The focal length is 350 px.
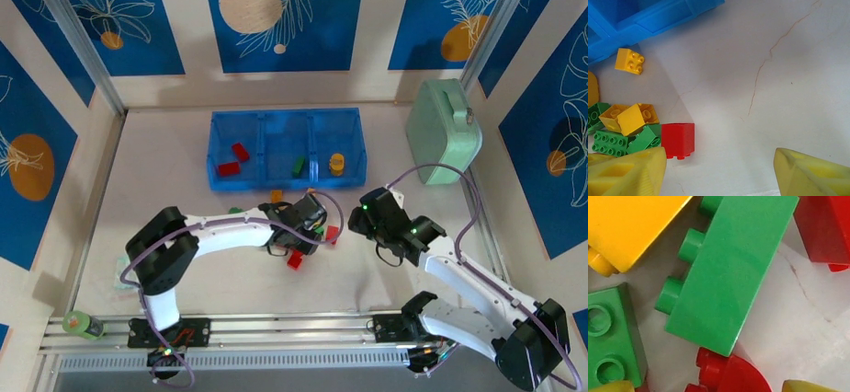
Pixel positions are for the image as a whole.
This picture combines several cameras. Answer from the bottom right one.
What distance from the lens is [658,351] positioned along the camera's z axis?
0.414 ft

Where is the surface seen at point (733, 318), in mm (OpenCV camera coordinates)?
(4, 6, 96)

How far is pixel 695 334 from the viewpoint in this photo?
0.095 m

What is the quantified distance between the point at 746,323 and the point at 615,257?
0.057 m

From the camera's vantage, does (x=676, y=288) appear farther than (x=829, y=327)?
No

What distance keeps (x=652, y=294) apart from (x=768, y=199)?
2.12 inches

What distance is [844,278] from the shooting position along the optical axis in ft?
0.432

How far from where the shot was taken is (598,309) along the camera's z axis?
0.103m

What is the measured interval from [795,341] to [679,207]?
0.069 m

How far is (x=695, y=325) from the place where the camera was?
9.5 centimetres

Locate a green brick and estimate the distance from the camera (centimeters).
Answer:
(729,264), 9.4 centimeters

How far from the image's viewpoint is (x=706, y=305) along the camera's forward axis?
95 mm

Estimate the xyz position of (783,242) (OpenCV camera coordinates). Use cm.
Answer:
(2.3, -1.9, 12.7)

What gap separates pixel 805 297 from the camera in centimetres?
13.1

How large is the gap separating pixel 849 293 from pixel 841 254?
0.034 meters

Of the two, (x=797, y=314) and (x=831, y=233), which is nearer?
(x=831, y=233)

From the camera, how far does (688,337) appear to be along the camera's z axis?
0.312ft
